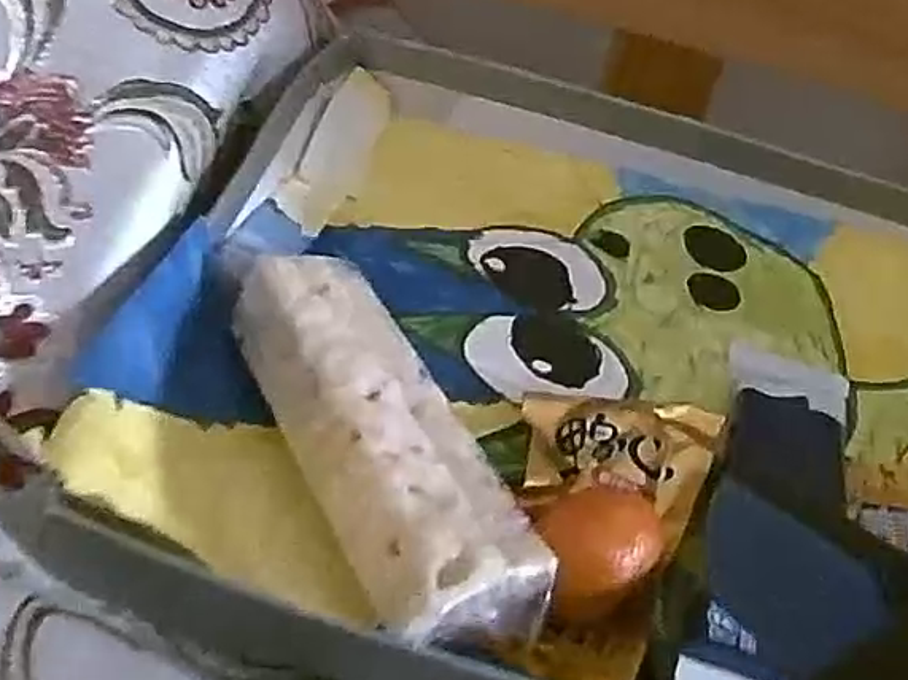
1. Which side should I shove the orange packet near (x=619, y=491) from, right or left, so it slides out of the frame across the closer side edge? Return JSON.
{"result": "left"}
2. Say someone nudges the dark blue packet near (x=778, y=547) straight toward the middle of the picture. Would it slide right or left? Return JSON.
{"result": "left"}
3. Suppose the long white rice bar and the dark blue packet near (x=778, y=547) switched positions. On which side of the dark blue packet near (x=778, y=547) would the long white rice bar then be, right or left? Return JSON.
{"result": "right"}
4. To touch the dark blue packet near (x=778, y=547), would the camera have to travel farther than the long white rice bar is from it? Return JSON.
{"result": "no"}
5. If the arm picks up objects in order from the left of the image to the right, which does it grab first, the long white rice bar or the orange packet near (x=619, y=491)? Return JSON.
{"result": "the long white rice bar"}
